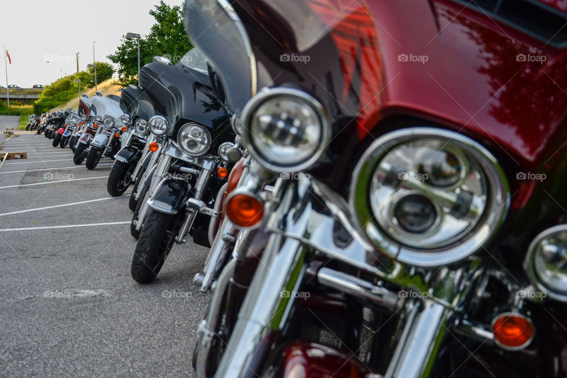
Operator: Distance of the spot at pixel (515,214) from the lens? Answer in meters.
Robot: 0.997
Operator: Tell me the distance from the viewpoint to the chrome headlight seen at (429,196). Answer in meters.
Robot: 0.981
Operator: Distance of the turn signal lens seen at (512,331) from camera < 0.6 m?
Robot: No.
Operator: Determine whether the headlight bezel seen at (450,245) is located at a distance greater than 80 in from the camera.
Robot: No.
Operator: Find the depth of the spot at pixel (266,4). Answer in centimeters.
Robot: 105.7
